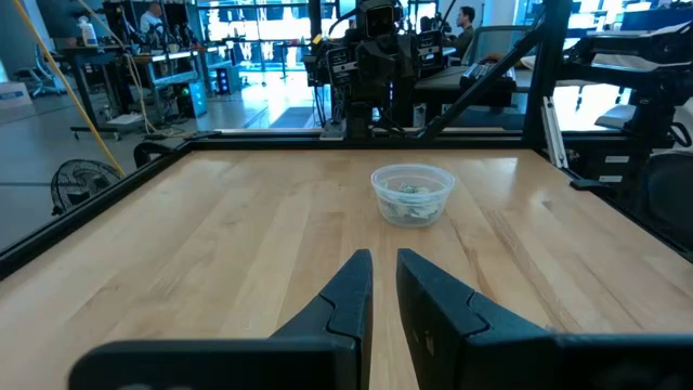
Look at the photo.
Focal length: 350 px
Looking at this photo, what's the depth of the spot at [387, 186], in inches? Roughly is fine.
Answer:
19 inches
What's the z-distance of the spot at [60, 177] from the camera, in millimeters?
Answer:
1458 millimeters
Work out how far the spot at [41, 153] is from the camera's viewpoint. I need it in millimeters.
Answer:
3136 millimeters
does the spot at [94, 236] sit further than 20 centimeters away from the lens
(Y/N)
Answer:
Y
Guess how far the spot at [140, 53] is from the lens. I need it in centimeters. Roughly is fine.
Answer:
355 centimeters
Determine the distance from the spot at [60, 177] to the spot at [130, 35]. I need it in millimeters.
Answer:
2777 millimeters
